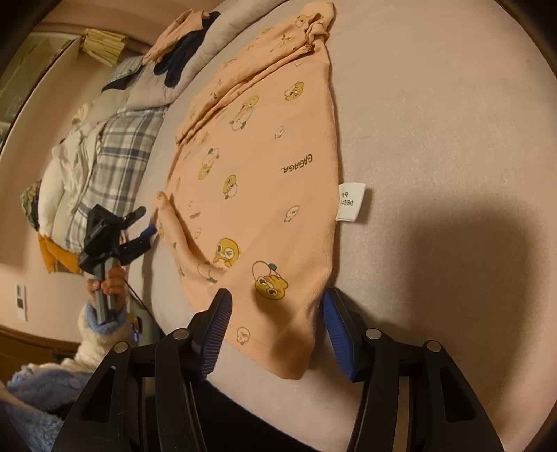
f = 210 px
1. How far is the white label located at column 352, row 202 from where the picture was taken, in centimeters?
10.2 centimeters.
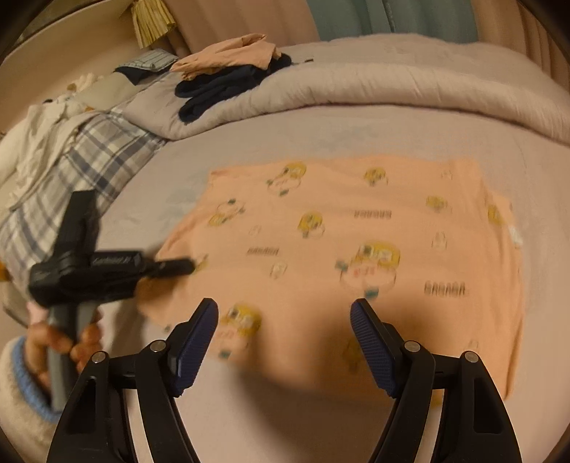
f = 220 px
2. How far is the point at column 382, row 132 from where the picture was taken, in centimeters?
26.7 centimeters.
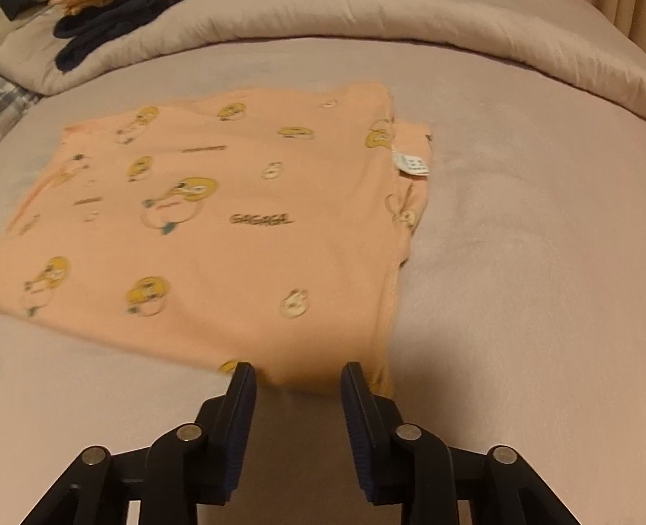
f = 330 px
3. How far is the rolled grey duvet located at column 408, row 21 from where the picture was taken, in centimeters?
29.8 centimeters.
